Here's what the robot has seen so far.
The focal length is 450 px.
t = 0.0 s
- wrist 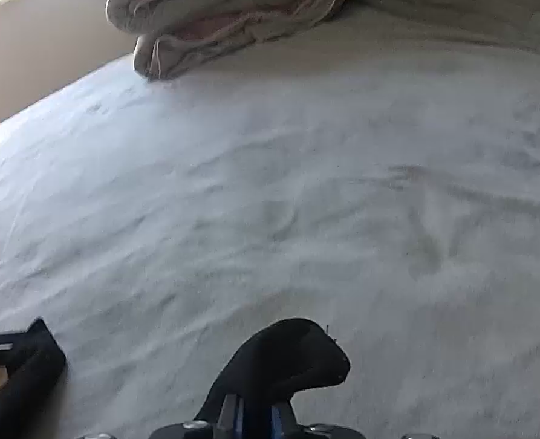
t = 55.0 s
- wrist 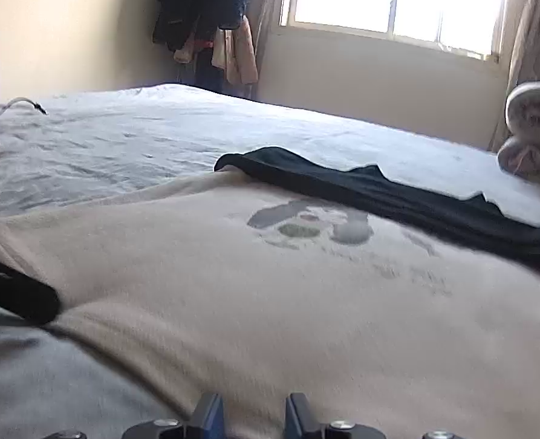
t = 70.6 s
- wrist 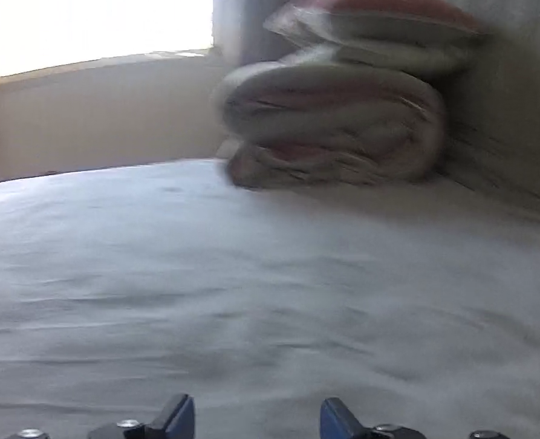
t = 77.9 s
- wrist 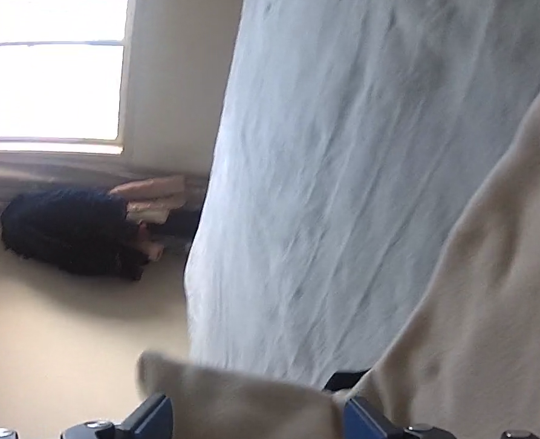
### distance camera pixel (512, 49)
18.6 cm

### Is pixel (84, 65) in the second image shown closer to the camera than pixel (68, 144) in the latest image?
yes

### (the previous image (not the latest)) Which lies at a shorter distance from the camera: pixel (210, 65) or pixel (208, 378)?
pixel (208, 378)

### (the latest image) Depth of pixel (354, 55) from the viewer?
39.3 cm

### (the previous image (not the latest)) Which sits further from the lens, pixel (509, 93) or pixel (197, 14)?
pixel (197, 14)

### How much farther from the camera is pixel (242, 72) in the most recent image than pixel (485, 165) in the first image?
77.4 cm

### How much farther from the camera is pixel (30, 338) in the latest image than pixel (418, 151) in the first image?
178.2 cm

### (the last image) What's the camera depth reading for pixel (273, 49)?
76.7 cm

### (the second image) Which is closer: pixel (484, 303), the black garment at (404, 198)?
pixel (484, 303)

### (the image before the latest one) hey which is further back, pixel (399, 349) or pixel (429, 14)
pixel (429, 14)

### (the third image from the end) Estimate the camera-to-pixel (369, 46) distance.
250.6 cm

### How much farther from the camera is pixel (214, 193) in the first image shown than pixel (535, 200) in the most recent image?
26.7 cm

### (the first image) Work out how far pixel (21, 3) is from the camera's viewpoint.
192.5 cm

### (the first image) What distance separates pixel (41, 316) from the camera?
35.7 cm

